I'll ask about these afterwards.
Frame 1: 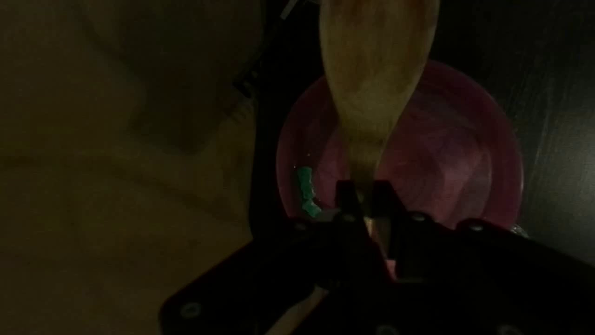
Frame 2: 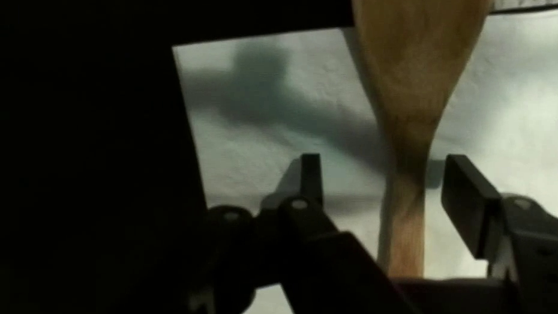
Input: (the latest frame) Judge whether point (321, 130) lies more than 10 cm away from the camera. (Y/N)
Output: Y
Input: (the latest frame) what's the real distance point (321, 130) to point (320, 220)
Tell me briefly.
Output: Close to 5.9 cm.
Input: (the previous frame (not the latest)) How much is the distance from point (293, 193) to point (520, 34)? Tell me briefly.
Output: The distance is about 26.9 cm.
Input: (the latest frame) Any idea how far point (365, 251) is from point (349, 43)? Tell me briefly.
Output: Close to 8.5 cm.
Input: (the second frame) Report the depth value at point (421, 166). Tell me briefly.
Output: I'd say 16.8 cm.
